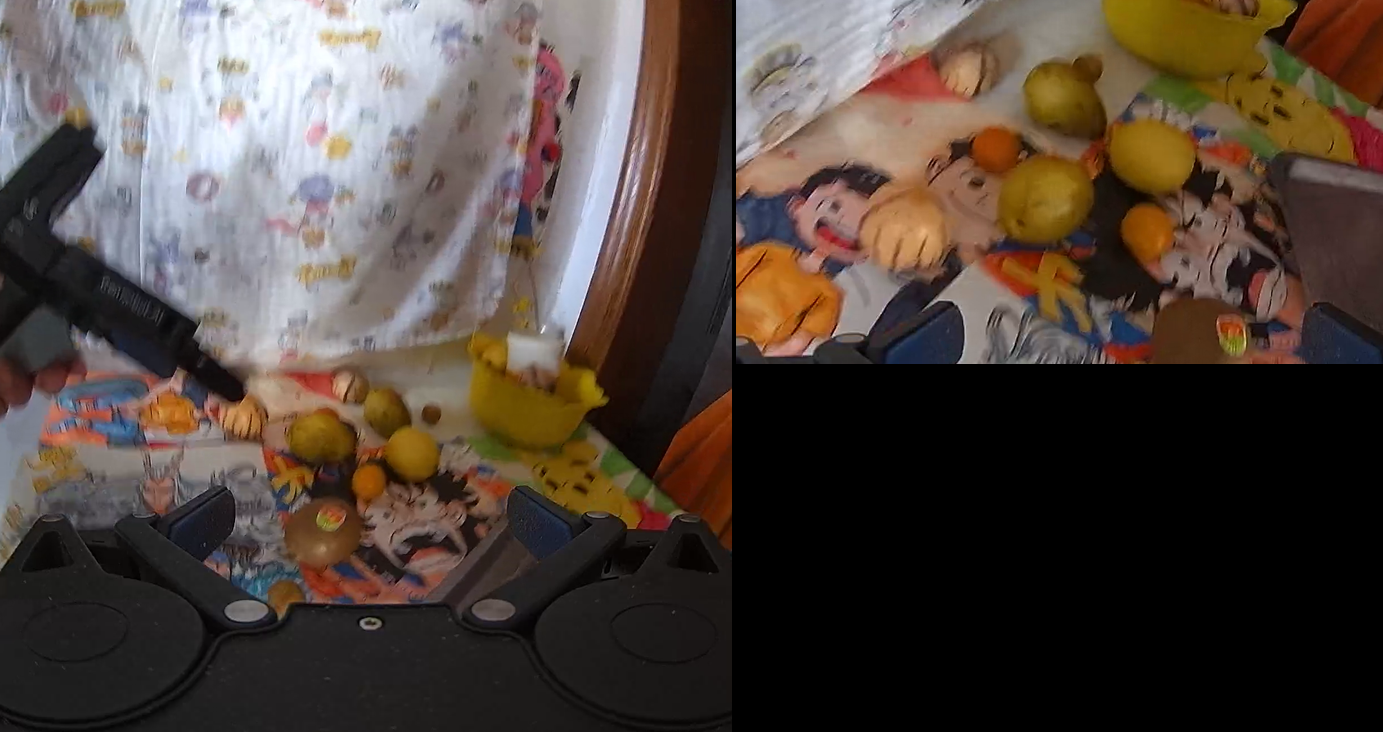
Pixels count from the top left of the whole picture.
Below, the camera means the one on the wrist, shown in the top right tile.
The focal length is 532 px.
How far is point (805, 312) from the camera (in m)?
0.238
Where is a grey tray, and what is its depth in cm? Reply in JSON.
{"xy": [1372, 247], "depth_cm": 44.1}
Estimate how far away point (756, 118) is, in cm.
21.9
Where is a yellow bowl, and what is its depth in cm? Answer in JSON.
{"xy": [1172, 39], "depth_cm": 50.0}
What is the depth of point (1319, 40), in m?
0.867
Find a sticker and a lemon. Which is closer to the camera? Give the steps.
Sticker: pixel (1232, 335), depth ≈ 27.2 cm
Lemon: pixel (1152, 154), depth ≈ 37.8 cm
Comparison: 27.2 < 37.8
Closer to the camera: sticker
